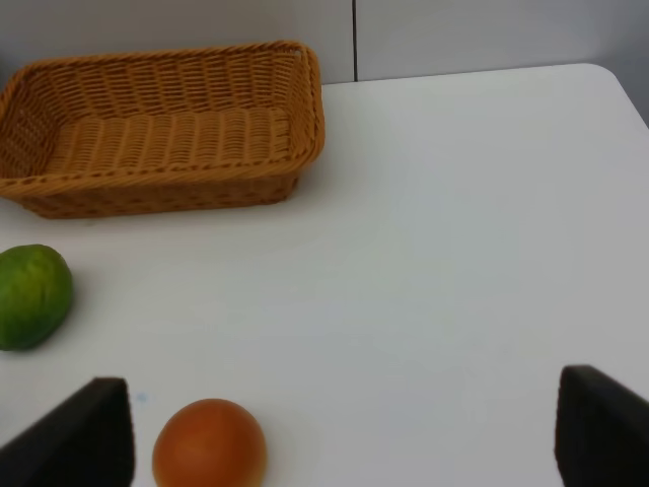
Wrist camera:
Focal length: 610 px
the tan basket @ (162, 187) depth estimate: 49.6 cm
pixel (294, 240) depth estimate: 51.2 cm
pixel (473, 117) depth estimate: 60.9 cm
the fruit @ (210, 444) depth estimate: 33.8 cm
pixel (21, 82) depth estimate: 58.7 cm
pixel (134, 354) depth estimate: 44.7 cm
